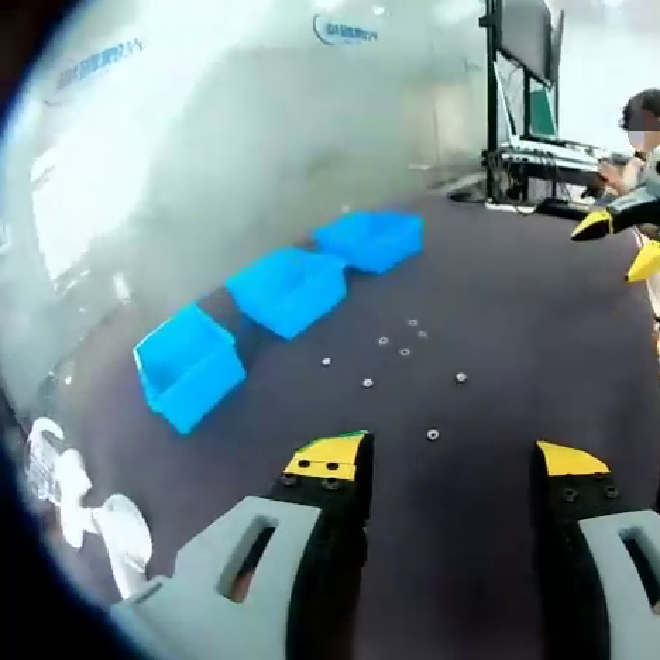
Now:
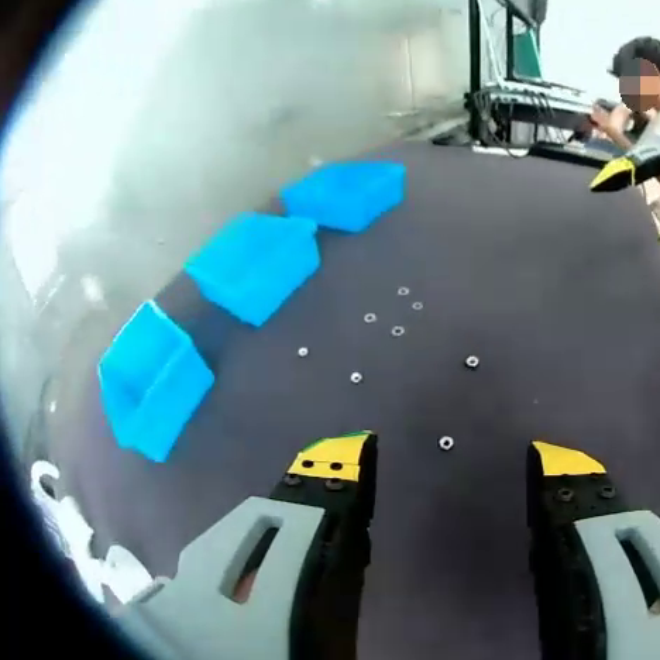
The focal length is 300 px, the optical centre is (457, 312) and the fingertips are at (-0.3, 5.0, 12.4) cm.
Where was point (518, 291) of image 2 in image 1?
[508, 327]
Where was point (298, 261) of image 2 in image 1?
[327, 289]
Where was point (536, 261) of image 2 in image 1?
[528, 304]
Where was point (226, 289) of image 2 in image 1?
[261, 306]
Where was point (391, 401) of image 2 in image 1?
[393, 405]
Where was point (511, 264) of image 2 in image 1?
[506, 306]
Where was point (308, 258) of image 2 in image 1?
[336, 288]
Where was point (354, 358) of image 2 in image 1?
[367, 369]
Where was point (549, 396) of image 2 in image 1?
[526, 411]
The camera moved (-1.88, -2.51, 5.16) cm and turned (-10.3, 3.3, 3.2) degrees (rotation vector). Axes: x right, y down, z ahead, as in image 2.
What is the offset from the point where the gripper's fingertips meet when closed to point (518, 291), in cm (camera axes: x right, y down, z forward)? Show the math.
In image 1: (508, 327)
Lens distortion: small
With the camera's turn undone = (508, 327) rotated by (10.3, -3.3, -3.2) degrees = (490, 271)
Parallax in x = 490 - 518 = -28 px
Pixels from centre = 490 - 457 = 33 px
Depth = (focal length × move right - pixels from centre × move ahead) / parallax = (300 × (-1.88) - 33 × 5.16) / (-28) = (-564 - 170.28) / (-28) = -734.28 / (-28) = 26.2 cm
Right of the camera = (x - centre x) × depth / focal length = (518 - 457) × 26.2 / 300 = 5.3 cm
Down from the camera = (y - centre y) × depth / focal length = (291 - 312) × 26.2 / 300 = -1.8 cm
Offset = (right, down, depth) - fingertips = (5.3, -1.8, 26.2) - (-0.3, 5.0, 12.4) = (5.6, -6.8, 13.8) cm
Would the fingertips close on that exact spot? no
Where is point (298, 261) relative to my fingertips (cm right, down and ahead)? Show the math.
In image 1: (327, 289)
Lens distortion: too large to triangulate
Depth ≈ 27.2 cm
Right of the camera ≈ -16.2 cm
Down from the camera ≈ -5.2 cm
Offset = (right, down, depth) - fingertips = (-16.2, -5.2, 27.2) - (-0.3, 5.0, 12.4) = (-15.9, -10.2, 14.8) cm
Would the fingertips close on that exact spot? no
